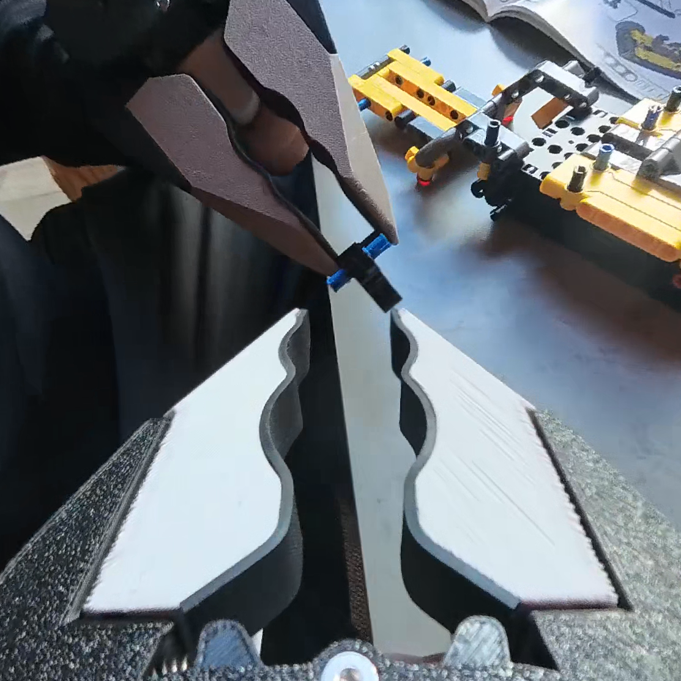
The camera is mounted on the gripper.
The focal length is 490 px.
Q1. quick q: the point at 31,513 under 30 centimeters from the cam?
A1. Yes

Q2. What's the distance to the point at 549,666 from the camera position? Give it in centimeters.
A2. The point at 549,666 lies at roughly 5.5 centimeters from the camera.

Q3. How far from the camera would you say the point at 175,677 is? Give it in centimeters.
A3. From the viewpoint of this photo, the point at 175,677 is 5.0 centimeters away.

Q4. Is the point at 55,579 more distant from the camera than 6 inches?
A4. No

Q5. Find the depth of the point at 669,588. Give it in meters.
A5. In this image, the depth of the point at 669,588 is roughly 0.062 meters.

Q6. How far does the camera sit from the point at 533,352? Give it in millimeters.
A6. Seen from the camera, the point at 533,352 lies at a depth of 188 millimeters.

